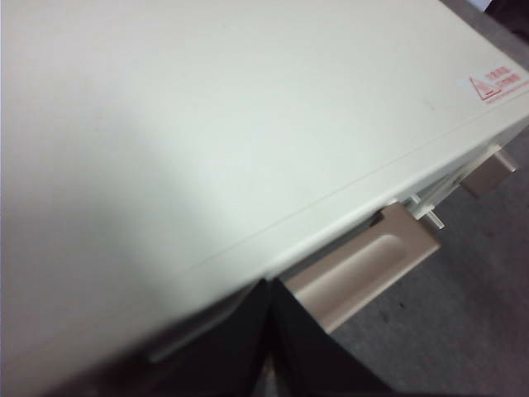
depth to the handle at pixel (333, 289) = 5.3 inches.
TCP lateral offset to the handle at pixel (333, 289) = 0.8 inches to the right.
